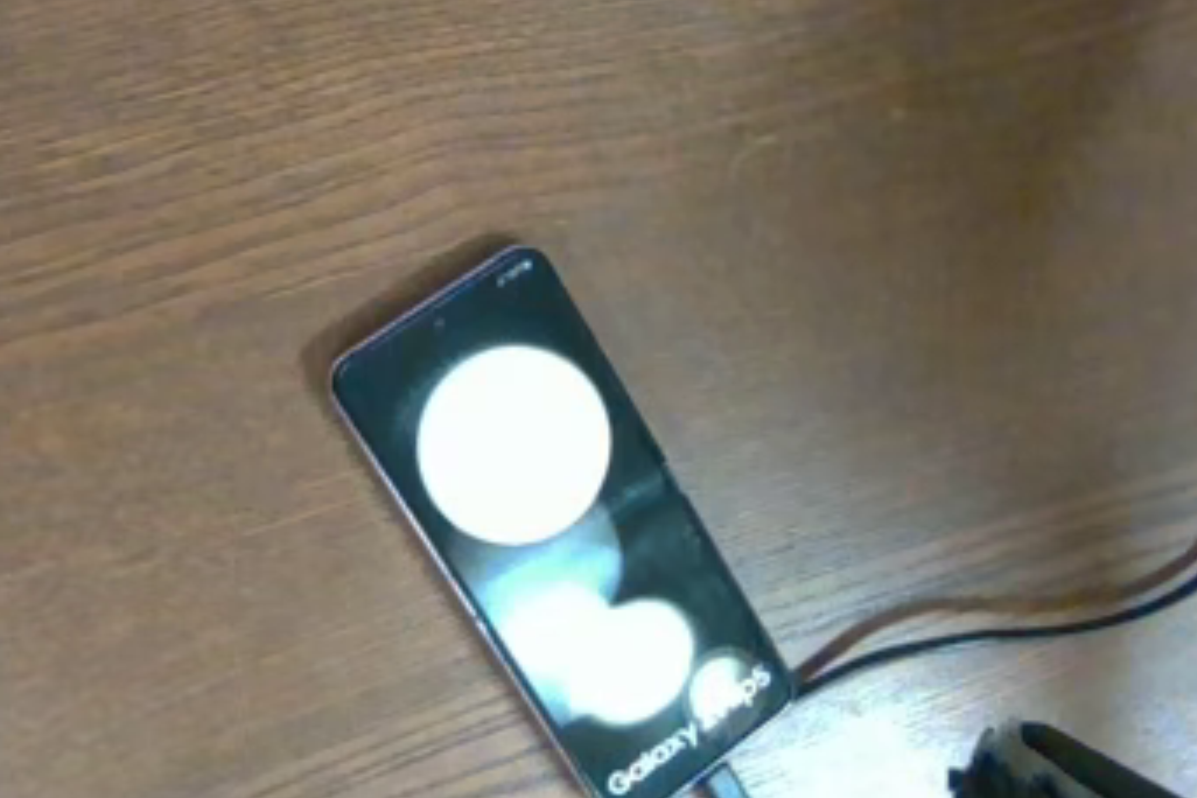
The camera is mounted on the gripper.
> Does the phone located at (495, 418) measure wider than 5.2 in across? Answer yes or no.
No.
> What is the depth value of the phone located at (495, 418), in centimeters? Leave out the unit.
32
